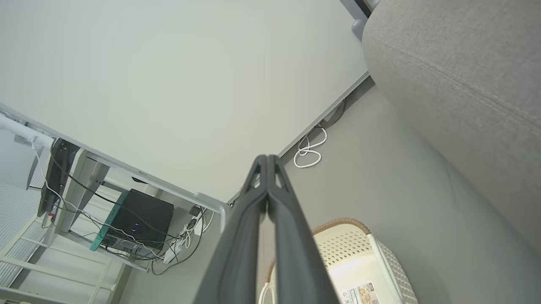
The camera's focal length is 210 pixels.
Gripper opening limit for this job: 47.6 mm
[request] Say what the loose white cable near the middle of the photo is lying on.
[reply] The loose white cable is lying on the grey floor.
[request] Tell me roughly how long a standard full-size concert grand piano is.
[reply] A standard concert grand piano is about 2.7 metres long.
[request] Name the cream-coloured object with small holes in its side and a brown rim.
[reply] A plastic basket
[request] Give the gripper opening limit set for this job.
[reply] 47.6 mm
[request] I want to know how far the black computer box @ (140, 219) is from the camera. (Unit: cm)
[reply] Approximately 177.8 centimetres
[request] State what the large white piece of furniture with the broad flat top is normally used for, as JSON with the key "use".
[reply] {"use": "working at or putting things on"}
